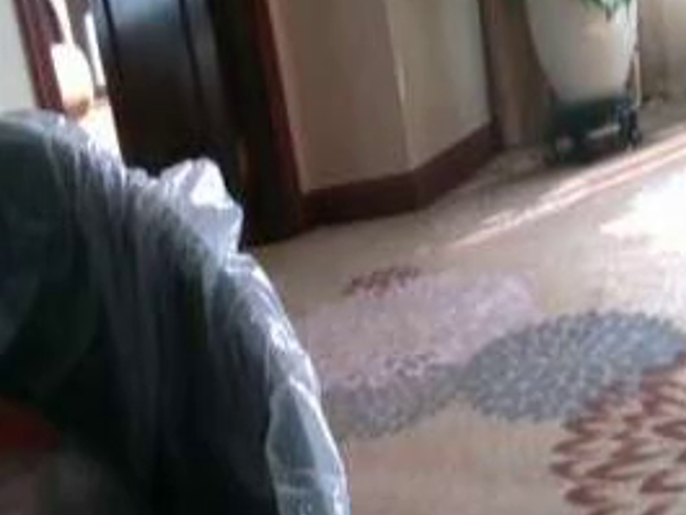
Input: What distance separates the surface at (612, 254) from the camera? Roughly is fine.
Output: Approximately 1.8 metres.
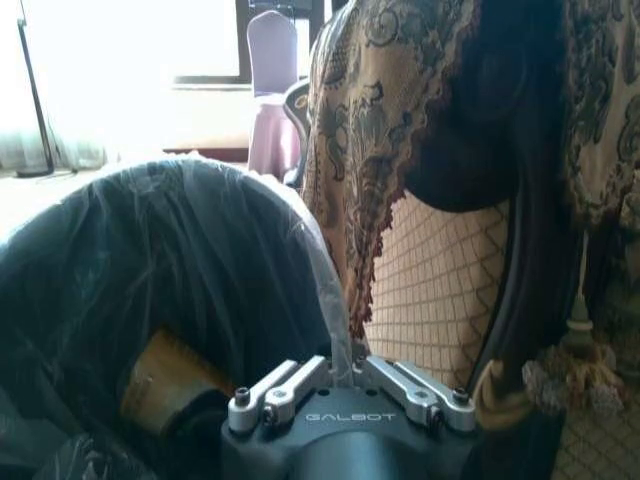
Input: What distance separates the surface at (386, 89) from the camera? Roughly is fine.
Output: Approximately 0.3 metres.
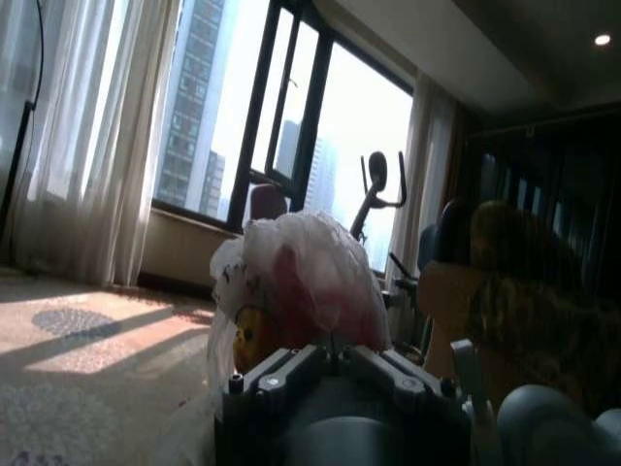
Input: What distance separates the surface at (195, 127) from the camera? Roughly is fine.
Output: Approximately 2.7 metres.
